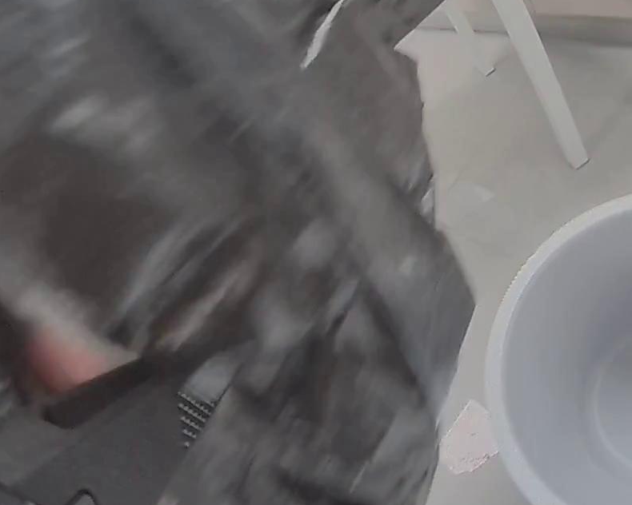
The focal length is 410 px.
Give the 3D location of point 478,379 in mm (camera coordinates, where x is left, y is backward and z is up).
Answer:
(-195, -514, -170)

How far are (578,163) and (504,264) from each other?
191mm

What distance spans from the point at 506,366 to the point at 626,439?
242 mm

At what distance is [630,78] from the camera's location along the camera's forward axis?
514 mm

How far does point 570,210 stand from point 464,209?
176mm

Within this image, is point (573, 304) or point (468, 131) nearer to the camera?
point (573, 304)

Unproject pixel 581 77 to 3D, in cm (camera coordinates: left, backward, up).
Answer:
(-46.6, -58.6, 29.3)

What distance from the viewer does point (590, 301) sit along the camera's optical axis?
1.073ft

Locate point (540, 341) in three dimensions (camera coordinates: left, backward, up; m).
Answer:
(-0.175, -0.312, -0.081)

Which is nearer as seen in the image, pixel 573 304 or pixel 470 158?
pixel 573 304

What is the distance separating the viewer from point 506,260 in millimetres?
556

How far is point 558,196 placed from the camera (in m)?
0.54

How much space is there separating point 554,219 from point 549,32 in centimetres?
44.8

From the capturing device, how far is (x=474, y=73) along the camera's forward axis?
776mm

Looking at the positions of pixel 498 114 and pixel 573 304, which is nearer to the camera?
pixel 573 304

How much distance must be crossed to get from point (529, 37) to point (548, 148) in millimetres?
263

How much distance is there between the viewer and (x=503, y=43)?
0.76 m

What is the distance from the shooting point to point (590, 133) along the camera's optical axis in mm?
536

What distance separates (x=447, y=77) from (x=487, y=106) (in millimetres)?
164

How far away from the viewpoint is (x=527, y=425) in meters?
0.27

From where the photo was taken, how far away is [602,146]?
51.3 centimetres
